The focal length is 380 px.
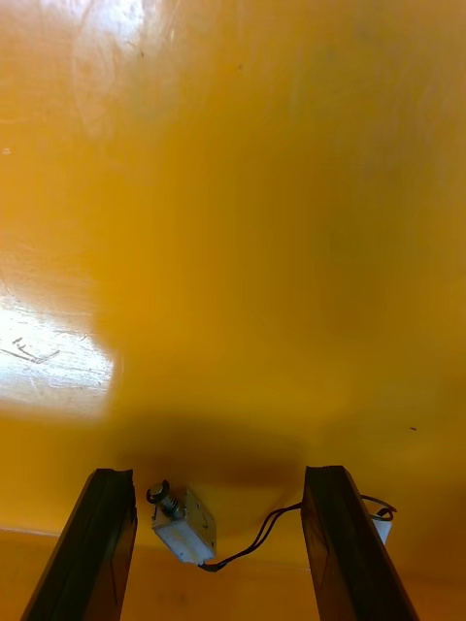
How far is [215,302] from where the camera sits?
0.082 meters

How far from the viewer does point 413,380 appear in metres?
0.093

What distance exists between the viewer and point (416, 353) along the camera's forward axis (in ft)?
0.292

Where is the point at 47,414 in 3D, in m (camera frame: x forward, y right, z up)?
(0.097, -0.045, -0.029)

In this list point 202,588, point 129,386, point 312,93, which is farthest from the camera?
point 202,588

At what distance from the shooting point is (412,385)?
3.69 inches

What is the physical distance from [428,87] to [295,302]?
45mm

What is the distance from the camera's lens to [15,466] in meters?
0.106

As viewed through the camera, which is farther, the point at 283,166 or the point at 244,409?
the point at 244,409

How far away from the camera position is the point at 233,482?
0.361ft

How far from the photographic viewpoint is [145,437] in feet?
0.331

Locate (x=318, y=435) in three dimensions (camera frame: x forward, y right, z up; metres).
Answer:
(0.101, 0.025, -0.036)

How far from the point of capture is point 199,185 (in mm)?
71

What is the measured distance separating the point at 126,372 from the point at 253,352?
0.100ft

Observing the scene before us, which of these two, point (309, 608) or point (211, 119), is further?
point (309, 608)

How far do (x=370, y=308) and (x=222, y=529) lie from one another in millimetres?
87

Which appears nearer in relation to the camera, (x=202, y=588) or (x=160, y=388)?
(x=160, y=388)

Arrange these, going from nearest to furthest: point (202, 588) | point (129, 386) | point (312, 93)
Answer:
1. point (312, 93)
2. point (129, 386)
3. point (202, 588)

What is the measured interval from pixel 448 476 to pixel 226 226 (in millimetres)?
100

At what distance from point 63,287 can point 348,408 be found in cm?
7.4

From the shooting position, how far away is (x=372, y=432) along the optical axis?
101mm

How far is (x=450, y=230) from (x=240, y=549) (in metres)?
0.116

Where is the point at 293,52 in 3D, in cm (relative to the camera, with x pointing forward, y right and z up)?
(6.0, 1.1, 4.0)
